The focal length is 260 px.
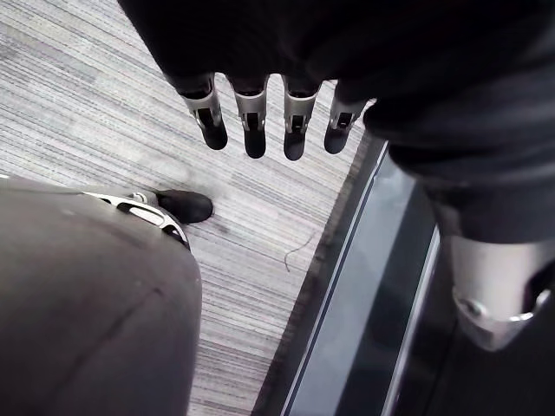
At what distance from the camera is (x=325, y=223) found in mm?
653

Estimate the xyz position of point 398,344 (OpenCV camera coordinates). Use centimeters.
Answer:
(24.8, 28.1, 57.7)

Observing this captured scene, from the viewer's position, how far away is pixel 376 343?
562mm

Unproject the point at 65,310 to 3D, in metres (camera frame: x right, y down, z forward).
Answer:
(-0.075, 0.032, 0.090)

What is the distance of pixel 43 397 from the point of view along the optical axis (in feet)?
0.222

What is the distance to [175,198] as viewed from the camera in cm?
50.8

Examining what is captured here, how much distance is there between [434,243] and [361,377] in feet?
1.089

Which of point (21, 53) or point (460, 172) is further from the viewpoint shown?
point (21, 53)

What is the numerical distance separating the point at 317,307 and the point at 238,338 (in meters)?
0.192

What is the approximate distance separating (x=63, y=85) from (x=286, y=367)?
0.740 meters

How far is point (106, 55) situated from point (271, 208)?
1.482 feet

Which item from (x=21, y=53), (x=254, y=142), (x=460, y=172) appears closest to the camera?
(x=460, y=172)

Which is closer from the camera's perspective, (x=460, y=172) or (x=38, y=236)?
(x=460, y=172)

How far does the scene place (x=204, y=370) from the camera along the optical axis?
22.56 inches

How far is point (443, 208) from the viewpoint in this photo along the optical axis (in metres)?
0.078

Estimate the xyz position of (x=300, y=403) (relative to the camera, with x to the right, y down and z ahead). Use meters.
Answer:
(0.030, 0.364, 0.511)

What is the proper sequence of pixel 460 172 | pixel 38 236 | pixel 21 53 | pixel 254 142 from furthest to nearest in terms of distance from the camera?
pixel 21 53 → pixel 254 142 → pixel 38 236 → pixel 460 172

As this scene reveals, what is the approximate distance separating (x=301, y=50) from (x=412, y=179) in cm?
58.8

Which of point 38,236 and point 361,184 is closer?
point 38,236

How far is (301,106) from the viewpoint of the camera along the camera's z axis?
0.434ft

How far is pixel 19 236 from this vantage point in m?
0.105

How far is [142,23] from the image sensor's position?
67 mm
